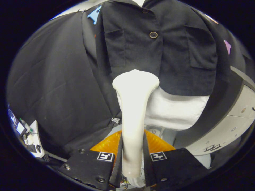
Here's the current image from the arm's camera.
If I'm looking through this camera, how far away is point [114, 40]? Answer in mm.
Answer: about 227 mm
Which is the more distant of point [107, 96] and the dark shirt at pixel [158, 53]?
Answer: point [107, 96]
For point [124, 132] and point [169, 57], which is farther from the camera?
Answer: point [169, 57]
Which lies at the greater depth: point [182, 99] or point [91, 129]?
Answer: point [91, 129]
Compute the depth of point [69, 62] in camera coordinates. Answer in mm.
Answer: about 602 mm
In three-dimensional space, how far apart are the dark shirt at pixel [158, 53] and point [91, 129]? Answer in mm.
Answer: about 1417 mm
